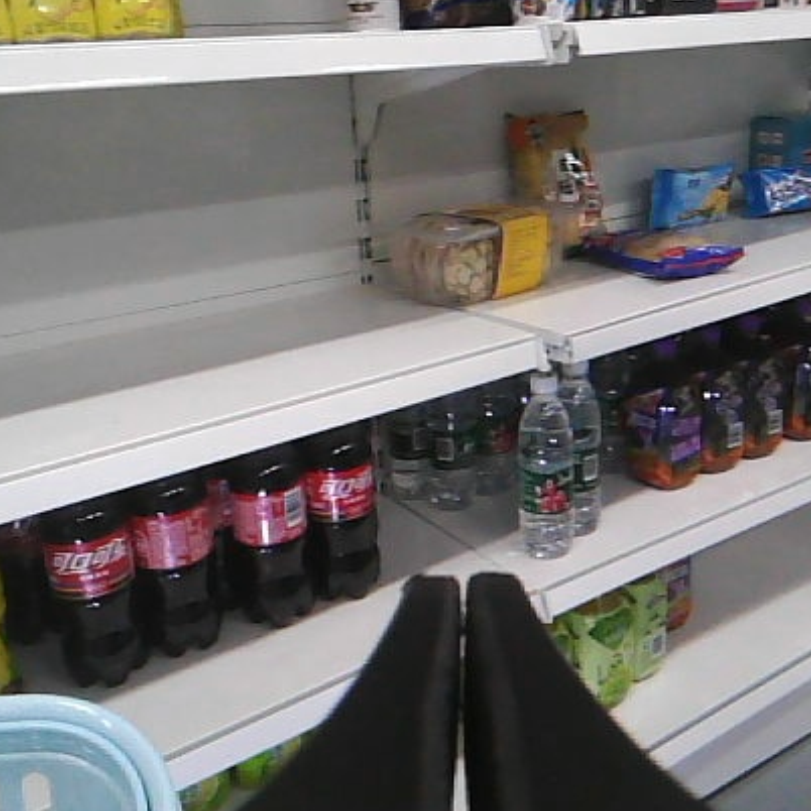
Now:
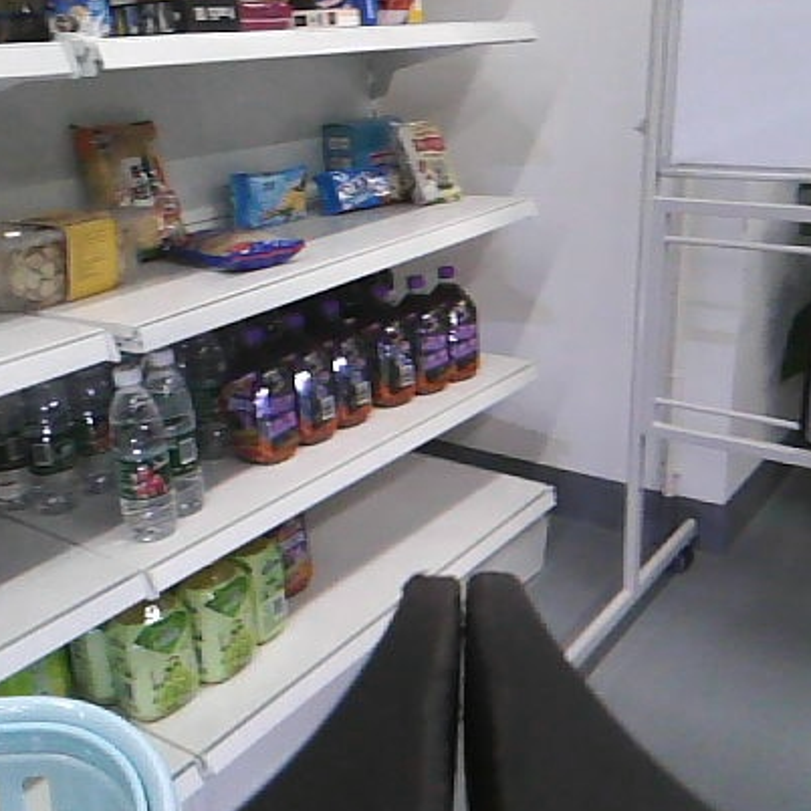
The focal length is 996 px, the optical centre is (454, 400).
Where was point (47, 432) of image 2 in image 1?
[452, 428]
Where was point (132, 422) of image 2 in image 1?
[541, 431]
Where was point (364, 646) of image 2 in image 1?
[751, 709]
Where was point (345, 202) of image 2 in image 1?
[773, 205]
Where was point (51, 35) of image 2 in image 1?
[514, 18]
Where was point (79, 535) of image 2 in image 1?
[472, 538]
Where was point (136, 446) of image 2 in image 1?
[542, 458]
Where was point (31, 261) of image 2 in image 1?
[466, 255]
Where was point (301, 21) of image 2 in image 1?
[772, 1]
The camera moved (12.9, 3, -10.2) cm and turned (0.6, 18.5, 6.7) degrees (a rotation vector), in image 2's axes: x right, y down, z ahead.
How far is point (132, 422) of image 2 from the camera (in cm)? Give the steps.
Match in image 1: (541, 431)
Lens distortion: small
With the camera's turn undone = (541, 431) rotated by (-0.6, -18.5, -6.7) degrees = (219, 451)
Shift in x = 219 − 132 = 87 px
Pixels from centre = 219 − 454 = -235 px
Depth = (focal length × move right − pixels from centre × move ahead) ÷ shift = (996 × 12.9 − (-235) × (-10.2)) ÷ 87 = (12848.4 − 2397) ÷ 87 = 10451.4 ÷ 87 = 120.1 cm
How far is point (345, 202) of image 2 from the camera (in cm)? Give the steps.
Match in image 1: (773, 205)
Lens distortion: small
With the camera's turn undone = (773, 205) rotated by (-0.6, -18.5, -6.7) degrees = (419, 208)
Shift in x = 419 − 345 = 74 px
Pixels from centre = 419 − 454 = -35 px
Depth = (focal length × move right − pixels from centre × move ahead) ÷ shift = (996 × 12.9 − (-35) × (-10.2)) ÷ 74 = (12848.4 − 357) ÷ 74 = 12491.4 ÷ 74 = 168.8 cm
